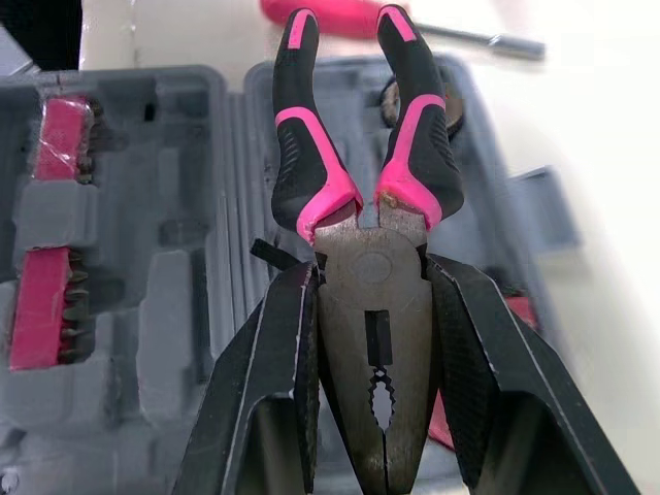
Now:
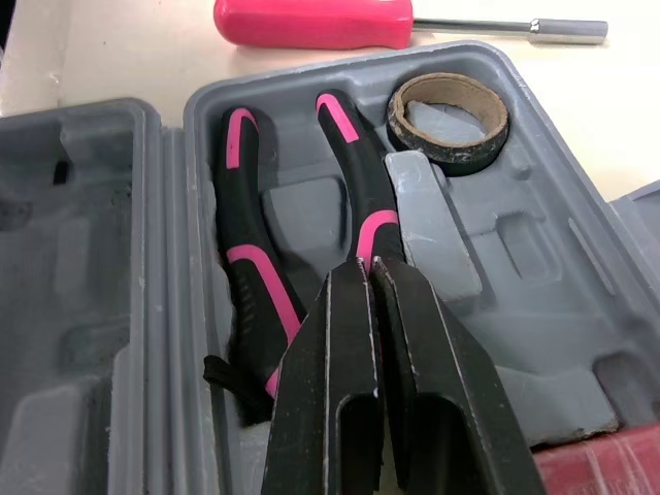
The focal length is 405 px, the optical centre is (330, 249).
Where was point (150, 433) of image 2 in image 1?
[232, 277]
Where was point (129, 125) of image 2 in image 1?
[205, 87]
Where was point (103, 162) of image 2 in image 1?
[183, 109]
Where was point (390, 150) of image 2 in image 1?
[381, 124]
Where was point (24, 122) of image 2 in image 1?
[126, 73]
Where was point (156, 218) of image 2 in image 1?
[229, 153]
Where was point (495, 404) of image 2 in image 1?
on the gripper
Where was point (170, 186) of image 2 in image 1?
[237, 133]
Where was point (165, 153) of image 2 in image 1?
[232, 109]
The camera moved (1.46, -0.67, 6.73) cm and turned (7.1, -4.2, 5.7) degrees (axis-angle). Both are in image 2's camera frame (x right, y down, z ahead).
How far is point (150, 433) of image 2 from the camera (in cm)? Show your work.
Match in image 1: (232, 277)
Lens distortion: small
With the camera's turn undone = (232, 277) rotated by (-7.1, 4.2, -5.7) degrees = (267, 336)
Disparity in x = 267 − 150 = 117 px
Pixels from centre = 267 − 330 = -63 px
Depth = (focal length × move right − pixels from centre × move ahead) ÷ disparity = (405 × 1.46 − (-63) × 6.73) ÷ 117 = (591.3 − (-423.99)) ÷ 117 = 1015.29 ÷ 117 = 8.7 cm
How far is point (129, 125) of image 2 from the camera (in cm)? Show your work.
Match in image 1: (205, 87)
Lens distortion: small
With the camera's turn undone = (205, 87) rotated by (-7.1, 4.2, -5.7) degrees = (229, 156)
Disparity in x = 229 − 129 = 100 px
Pixels from centre = 229 − 330 = -101 px
Depth = (focal length × move right − pixels from centre × move ahead) ÷ disparity = (405 × 1.46 − (-101) × 6.73) ÷ 100 = (591.3 − (-679.73)) ÷ 100 = 1271.03 ÷ 100 = 12.7 cm
